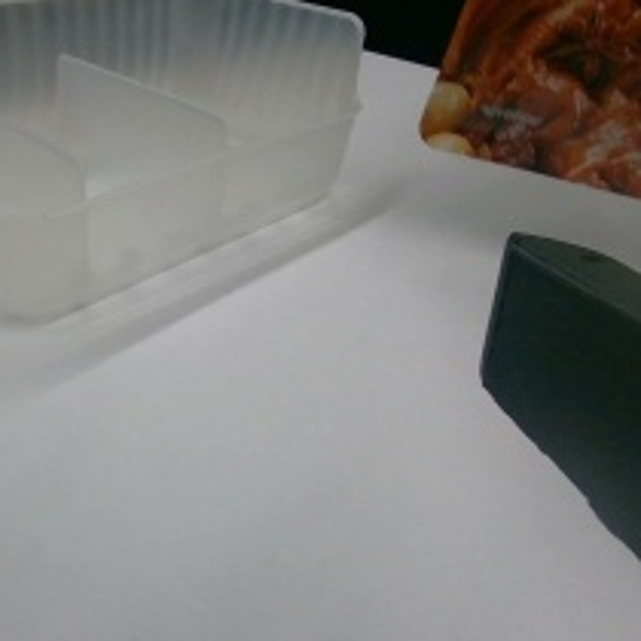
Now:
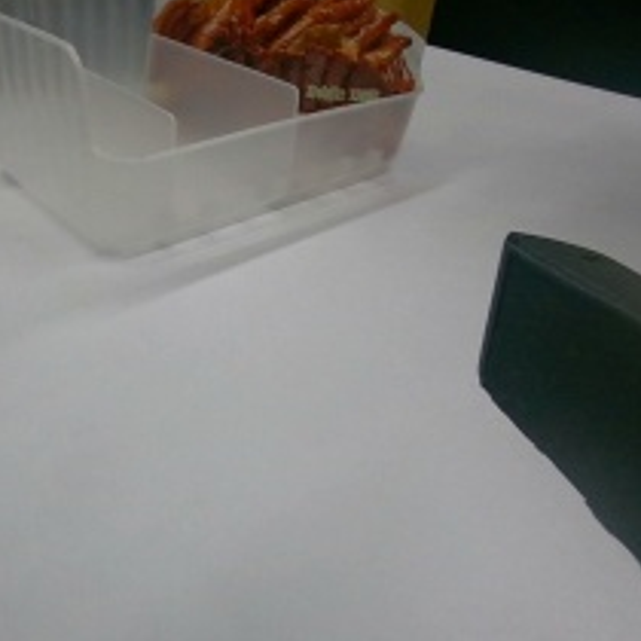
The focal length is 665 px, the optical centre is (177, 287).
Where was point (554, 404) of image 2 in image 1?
on the gripper
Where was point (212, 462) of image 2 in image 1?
[139, 608]
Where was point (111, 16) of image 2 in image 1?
[13, 38]
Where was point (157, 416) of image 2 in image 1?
[71, 545]
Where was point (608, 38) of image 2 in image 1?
hidden
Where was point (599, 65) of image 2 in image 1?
hidden
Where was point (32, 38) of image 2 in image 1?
out of view
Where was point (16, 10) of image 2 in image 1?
out of view
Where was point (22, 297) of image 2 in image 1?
out of view
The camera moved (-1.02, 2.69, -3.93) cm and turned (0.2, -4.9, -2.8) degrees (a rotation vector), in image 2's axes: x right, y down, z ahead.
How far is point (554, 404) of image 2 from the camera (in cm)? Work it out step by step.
Match in image 1: it moves with the camera, so can't triangulate
Depth ≈ 8.0 cm
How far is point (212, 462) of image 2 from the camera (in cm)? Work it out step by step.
Match in image 1: (139, 608)
Lens distortion: small
Corrected for the turn = (139, 608) rotated by (-0.2, 4.9, 2.8) degrees = (180, 609)
Disparity in y = 609 - 462 = 147 px
Pixels from centre = 609 - 287 = 322 px
Depth = (focal length * move down - pixels from centre * move ahead) / disparity = (665 * 2.69 - 322 * (-3.93)) / 147 = (1788.85 - (-1265.46)) / 147 = 3054.31 / 147 = 20.8 cm
